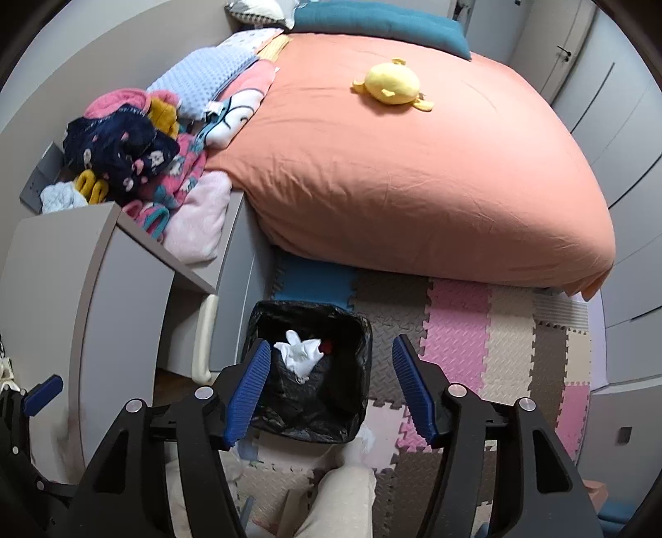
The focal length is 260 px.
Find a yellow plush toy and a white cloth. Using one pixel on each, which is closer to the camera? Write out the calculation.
Yellow plush toy: at (392, 82), depth ~ 59.3 cm
White cloth: at (300, 355), depth ~ 81.6 cm
Compare the depths: 59.3 < 81.6
Answer: yellow plush toy
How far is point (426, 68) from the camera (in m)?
0.81
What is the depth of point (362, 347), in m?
0.66
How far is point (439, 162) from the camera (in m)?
0.59
